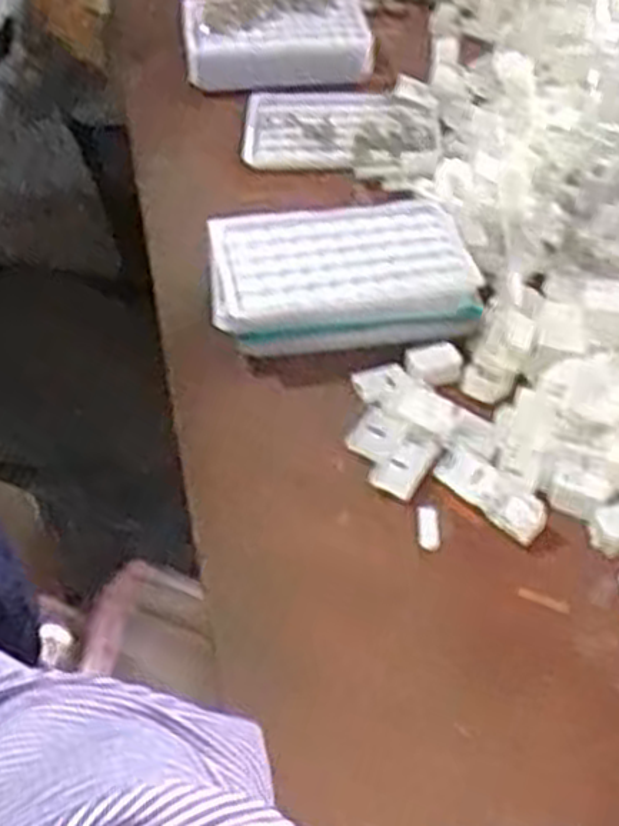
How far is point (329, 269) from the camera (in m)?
0.555
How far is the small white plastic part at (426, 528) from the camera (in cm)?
47.2
